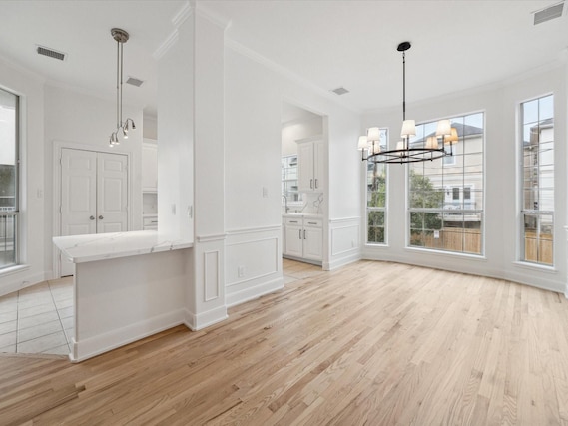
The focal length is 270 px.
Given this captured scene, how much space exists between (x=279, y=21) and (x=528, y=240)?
479cm

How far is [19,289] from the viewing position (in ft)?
12.1

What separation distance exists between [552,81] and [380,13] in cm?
299

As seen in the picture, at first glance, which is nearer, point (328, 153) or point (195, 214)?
point (195, 214)

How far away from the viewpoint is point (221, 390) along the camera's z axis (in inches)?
72.0

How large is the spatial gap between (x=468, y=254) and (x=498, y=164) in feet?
5.16

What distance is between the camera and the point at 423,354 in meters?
2.32

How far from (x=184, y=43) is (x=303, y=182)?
3.37 meters

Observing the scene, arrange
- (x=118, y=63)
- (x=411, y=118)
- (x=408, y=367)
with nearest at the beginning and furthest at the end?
(x=408, y=367), (x=118, y=63), (x=411, y=118)

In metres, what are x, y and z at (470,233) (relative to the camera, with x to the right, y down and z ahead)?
(3.25, 0.37, 4.93)

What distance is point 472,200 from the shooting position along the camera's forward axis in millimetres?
4897

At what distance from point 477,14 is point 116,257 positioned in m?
4.21

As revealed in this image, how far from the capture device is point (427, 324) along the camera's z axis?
286cm

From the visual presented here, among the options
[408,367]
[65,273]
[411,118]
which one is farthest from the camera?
[411,118]

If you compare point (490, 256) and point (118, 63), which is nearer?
point (118, 63)

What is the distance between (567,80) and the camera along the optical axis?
12.3 ft

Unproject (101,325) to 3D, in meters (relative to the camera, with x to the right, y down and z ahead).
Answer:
(-1.56, 0.96, 2.25)

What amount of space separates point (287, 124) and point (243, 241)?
390 centimetres

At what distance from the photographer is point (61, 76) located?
3.92m

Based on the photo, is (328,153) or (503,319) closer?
(503,319)

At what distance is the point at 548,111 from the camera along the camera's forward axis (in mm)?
4131

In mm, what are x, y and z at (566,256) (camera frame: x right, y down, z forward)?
(3798, 592, 3871)

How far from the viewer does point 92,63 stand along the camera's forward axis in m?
3.57
